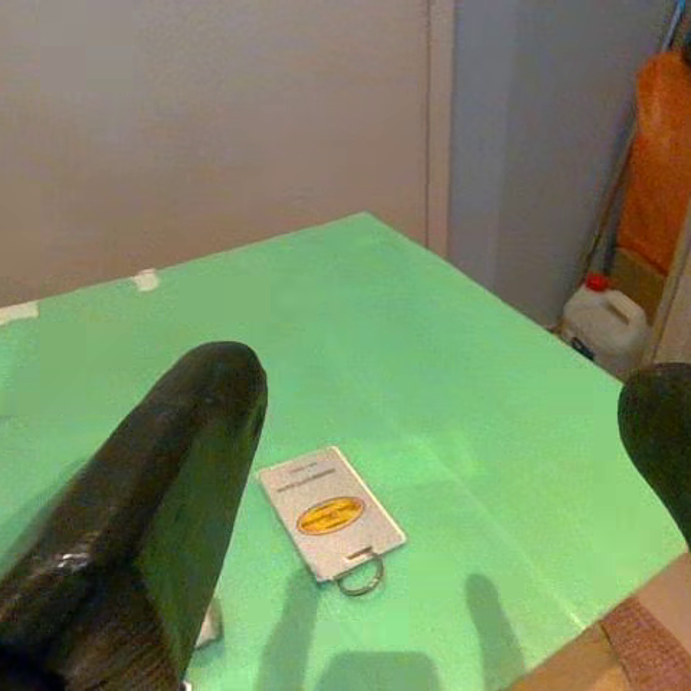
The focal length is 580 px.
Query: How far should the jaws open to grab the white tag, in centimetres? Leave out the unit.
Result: 4.6
